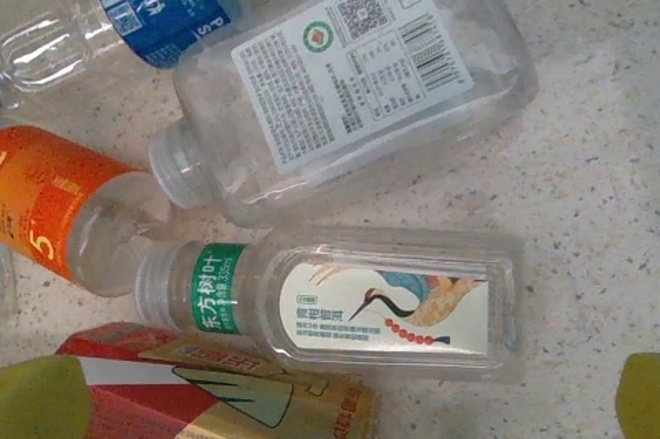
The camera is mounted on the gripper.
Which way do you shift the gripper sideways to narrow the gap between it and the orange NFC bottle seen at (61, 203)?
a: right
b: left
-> b
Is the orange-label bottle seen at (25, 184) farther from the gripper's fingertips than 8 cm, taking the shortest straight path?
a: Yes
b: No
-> a
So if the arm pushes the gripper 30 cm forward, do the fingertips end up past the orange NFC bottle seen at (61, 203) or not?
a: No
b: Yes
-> b
